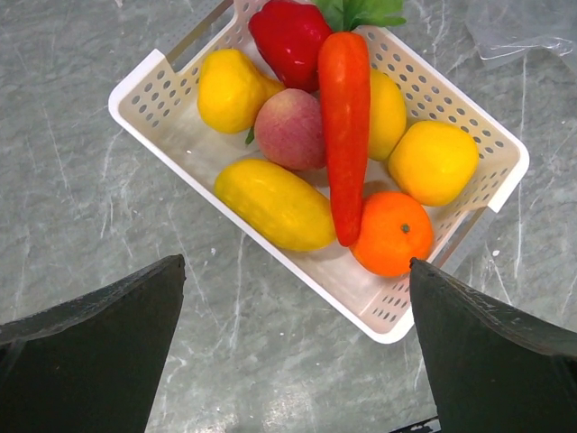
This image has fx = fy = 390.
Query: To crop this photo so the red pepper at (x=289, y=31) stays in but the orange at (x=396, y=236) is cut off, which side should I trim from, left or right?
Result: right
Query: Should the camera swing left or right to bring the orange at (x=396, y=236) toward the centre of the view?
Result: right
